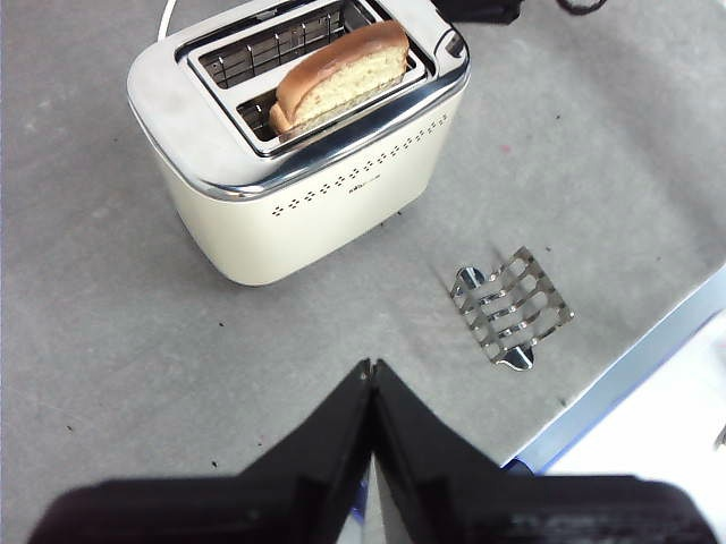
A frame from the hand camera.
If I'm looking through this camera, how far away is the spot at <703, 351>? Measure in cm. 53.8 cm.
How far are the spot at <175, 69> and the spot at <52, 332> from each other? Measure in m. 0.263 m.
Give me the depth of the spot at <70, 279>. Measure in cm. 48.4 cm.
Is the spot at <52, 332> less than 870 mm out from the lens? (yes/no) Yes.
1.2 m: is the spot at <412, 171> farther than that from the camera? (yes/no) No.
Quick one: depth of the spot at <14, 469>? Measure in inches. 16.4 in.
